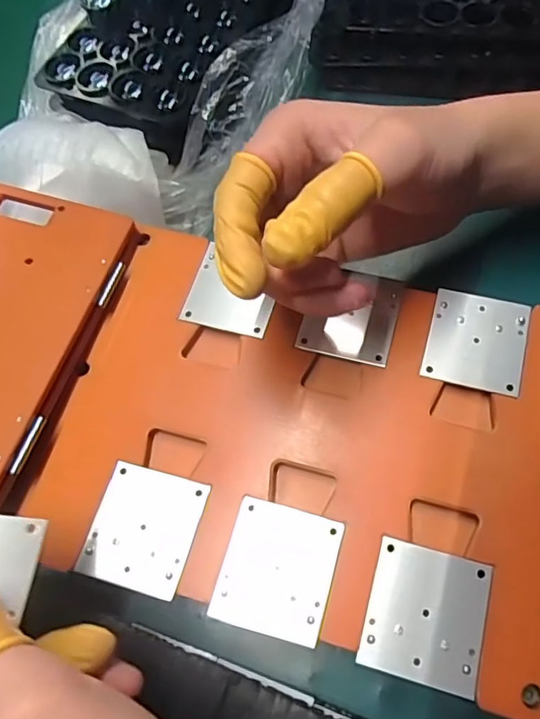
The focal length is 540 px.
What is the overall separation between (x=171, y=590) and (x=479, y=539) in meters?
0.13

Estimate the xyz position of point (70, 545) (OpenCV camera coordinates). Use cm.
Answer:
(-8.2, 7.8, 23.3)

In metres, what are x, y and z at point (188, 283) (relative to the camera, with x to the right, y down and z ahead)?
(-0.041, -0.038, 0.277)

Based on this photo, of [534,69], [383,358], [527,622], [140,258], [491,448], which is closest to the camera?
[527,622]

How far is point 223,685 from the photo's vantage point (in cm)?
21.9

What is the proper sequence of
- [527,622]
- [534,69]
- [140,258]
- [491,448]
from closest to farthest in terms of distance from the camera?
[527,622], [491,448], [140,258], [534,69]

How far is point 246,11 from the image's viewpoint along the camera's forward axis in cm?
32.8

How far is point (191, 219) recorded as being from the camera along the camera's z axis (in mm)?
332

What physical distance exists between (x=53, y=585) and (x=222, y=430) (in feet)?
0.32

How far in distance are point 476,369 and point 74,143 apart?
0.24 meters

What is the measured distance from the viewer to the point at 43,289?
26.5 centimetres

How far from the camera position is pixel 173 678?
222mm

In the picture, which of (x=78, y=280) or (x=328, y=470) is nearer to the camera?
(x=328, y=470)

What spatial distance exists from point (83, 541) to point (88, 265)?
128 mm

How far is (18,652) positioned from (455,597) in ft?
0.49

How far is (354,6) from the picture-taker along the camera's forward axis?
33.6cm

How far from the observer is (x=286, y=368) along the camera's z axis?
9.95 inches

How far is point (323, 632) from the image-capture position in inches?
8.14

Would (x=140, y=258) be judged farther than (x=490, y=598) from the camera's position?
Yes

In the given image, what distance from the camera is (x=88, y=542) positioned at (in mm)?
234

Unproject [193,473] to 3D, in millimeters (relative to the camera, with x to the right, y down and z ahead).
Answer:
(-33, 50, 239)

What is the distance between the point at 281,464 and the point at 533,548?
0.356ft

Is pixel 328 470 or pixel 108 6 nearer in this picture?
pixel 328 470
